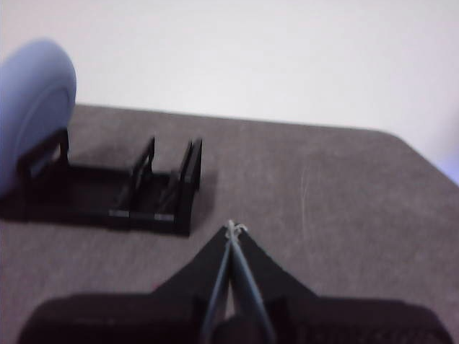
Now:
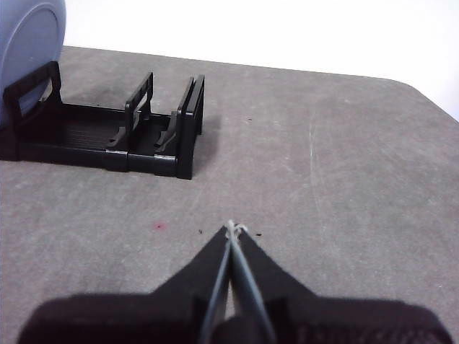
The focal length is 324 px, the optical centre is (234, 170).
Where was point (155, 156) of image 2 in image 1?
[155, 214]
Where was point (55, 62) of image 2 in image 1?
[65, 130]
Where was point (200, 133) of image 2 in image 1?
[197, 190]
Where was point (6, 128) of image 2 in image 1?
[17, 192]
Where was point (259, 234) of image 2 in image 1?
hidden
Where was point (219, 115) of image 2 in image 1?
[215, 170]
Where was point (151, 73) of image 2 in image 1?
[152, 139]
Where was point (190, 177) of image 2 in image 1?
[188, 235]
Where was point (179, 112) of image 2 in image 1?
[178, 175]
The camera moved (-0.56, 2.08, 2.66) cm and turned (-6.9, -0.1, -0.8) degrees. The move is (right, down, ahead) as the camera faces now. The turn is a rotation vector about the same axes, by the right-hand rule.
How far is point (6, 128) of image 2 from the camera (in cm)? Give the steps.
Match in image 1: (17, 192)
Lens distortion: small
With the camera's turn undone = (17, 192) rotated by (6.9, 0.1, 0.8) degrees = (18, 150)
Disparity in y = 150 − 128 = 22 px
Pixels from centre = 150 − 170 = -20 px
Depth = (focal length × move down − pixels from centre × move ahead) ÷ disparity = (324 × 2.08 − (-20) × 2.66) ÷ 22 = (673.92 − (-53.2)) ÷ 22 = 727.12 ÷ 22 = 33.1 cm
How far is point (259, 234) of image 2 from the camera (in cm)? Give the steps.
Match in image 1: hidden, so can't triangulate
Estimated depth ≈ 29.4 cm
